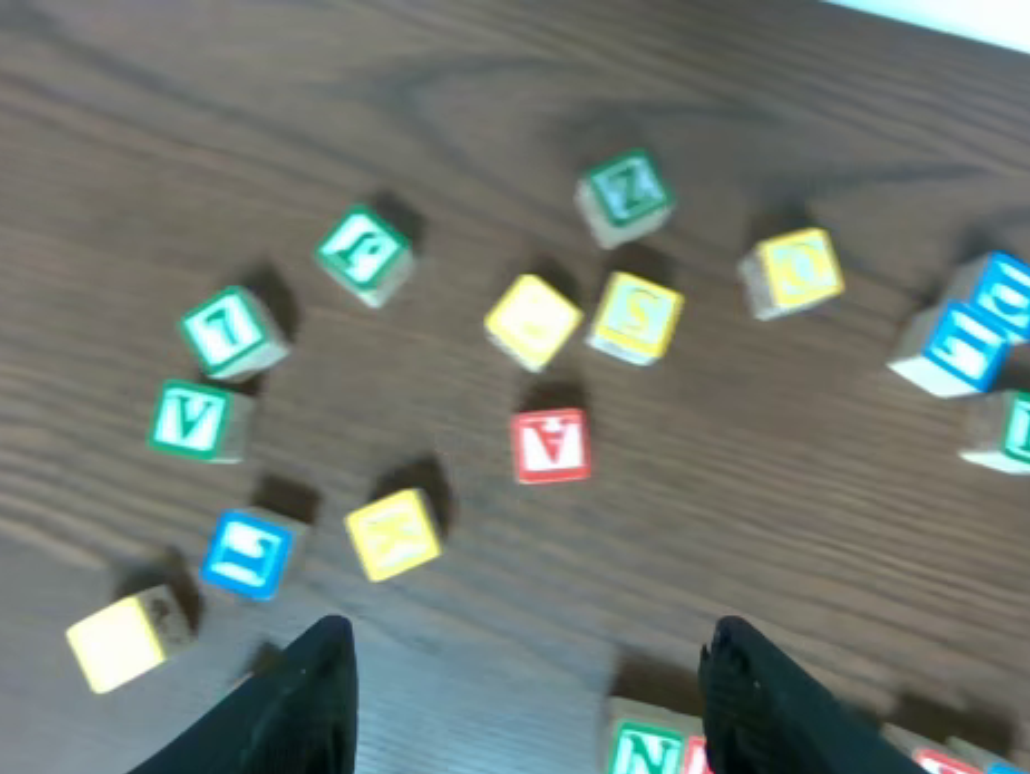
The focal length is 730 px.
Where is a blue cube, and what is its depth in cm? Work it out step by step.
Pixel: (255, 549)
Edge pixels: (238, 592), (266, 514)
Apparent size = √((266 − 238)² + (592 − 514)²) = 83 px
True size ≈ 3.4 cm
Distance from the camera = focal length × true size ÷ apparent size = 730 × 3.4 ÷ 83 = 29.9 cm
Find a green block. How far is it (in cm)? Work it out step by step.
Pixel: (364, 253)
Edge pixels: (344, 284), (391, 227)
Apparent size = √((391 − 344)² + (284 − 227)²) = 74 px
True size ≈ 3.2 cm
Distance from the camera = focal length × true size ÷ apparent size = 730 × 3.2 ÷ 74 = 31.6 cm
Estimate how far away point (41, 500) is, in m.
0.33
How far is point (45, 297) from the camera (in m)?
0.34
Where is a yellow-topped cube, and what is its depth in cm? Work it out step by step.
Pixel: (393, 525)
Edge pixels: (358, 550), (430, 520)
Apparent size = √((430 − 358)² + (550 − 520)²) = 78 px
True size ≈ 3.2 cm
Distance from the camera = focal length × true size ÷ apparent size = 730 × 3.2 ÷ 78 = 29.9 cm
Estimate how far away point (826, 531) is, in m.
0.34
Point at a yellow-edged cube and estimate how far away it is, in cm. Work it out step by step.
Pixel: (636, 322)
Edge pixels: (623, 357), (649, 281)
Apparent size = √((649 − 623)² + (357 − 281)²) = 80 px
True size ≈ 3.5 cm
Distance from the camera = focal length × true size ÷ apparent size = 730 × 3.5 ÷ 80 = 31.9 cm
